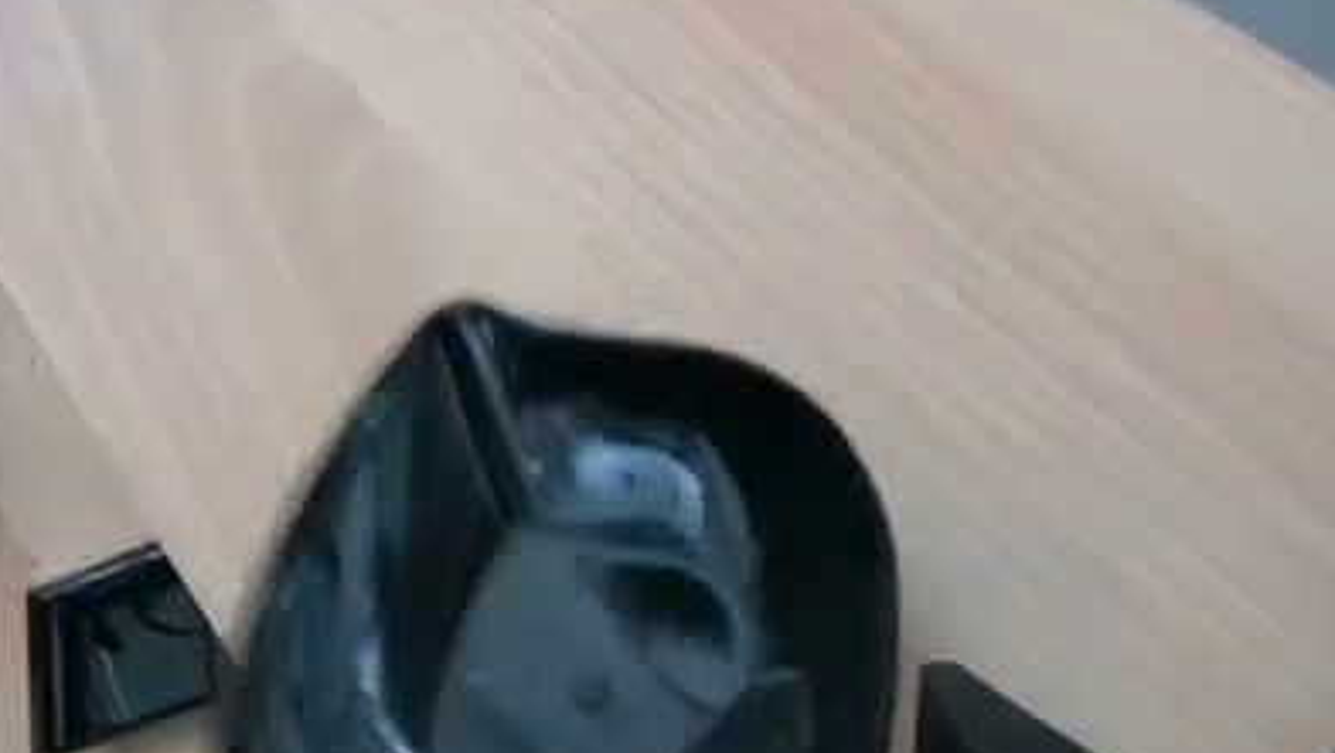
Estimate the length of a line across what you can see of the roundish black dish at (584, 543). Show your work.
Physical size: about 7.9 cm
Opposite edges: (258, 610), (893, 651)
Size in the image = sqrt((893 - 258)^2 + (651 - 610)^2) = 636 px
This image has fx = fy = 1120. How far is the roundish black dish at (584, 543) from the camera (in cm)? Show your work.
Depth = focal length * physical size / size in the image = 1120 * 7.9 / 636 = 13.9 cm
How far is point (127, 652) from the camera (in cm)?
36.8
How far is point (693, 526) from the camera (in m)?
0.14
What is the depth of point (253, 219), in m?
0.23
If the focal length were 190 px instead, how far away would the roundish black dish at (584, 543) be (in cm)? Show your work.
Depth = focal length * physical size / size in the image = 190 * 7.9 / 636 = 2.4 cm
